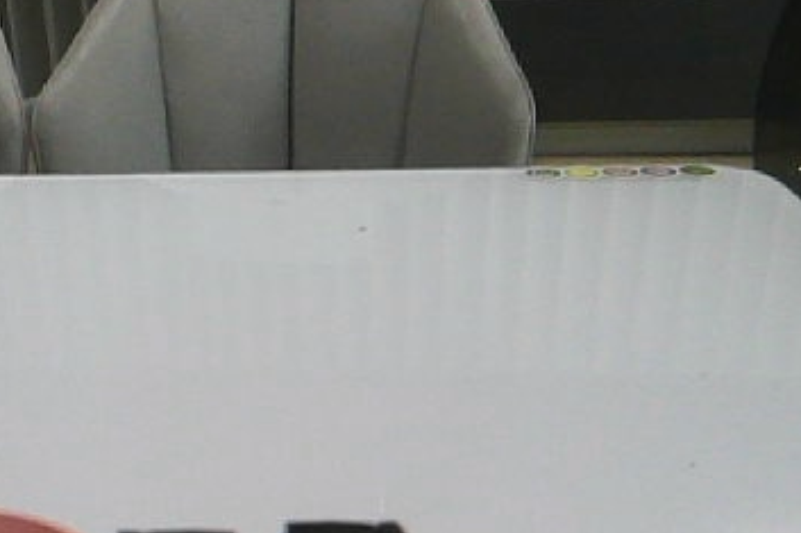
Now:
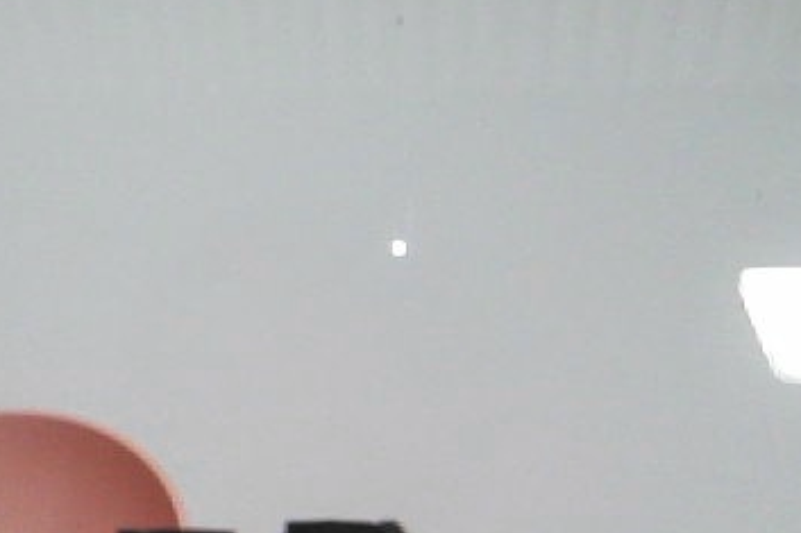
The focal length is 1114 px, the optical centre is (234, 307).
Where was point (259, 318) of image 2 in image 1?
[220, 467]
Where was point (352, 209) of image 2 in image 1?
[315, 377]
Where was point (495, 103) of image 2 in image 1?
[452, 294]
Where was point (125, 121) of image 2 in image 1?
[99, 301]
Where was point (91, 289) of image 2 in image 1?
[54, 439]
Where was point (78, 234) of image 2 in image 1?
[44, 393]
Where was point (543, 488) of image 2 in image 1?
out of view
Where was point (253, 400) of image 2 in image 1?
out of view
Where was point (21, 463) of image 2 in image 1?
out of view
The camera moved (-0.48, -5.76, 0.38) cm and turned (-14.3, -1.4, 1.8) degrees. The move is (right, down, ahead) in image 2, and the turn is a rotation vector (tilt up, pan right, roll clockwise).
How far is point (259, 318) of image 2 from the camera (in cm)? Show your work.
Match in image 1: (220, 467)
Lens distortion: small
Corrected for the turn = (220, 467) rotated by (14.3, 1.4, -1.8) degrees = (248, 187)
Parallax in y = 187 - 318 = -131 px
Pixels from centre = 187 - 307 = -120 px
Depth = (focal length · move down - pixels from centre · move ahead) / parallax = (1114 · (-5.76) - (-120) · 0.38) / (-131) = (-6416.64 - (-45.6)) / (-131) = -6371.04 / (-131) = 48.6 cm
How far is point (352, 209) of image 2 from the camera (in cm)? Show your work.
Match in image 1: (315, 377)
Lens distortion: small
Corrected for the turn = (315, 377) rotated by (14.3, 1.4, -1.8) degrees = (342, 93)
Parallax in y = 93 - 209 = -116 px
Pixels from centre = 93 - 307 = -214 px
Depth = (focal length · move down - pixels from centre · move ahead) / parallax = (1114 · (-5.76) - (-214) · 0.38) / (-116) = (-6416.64 - (-81.32)) / (-116) = -6335.32 / (-116) = 54.6 cm
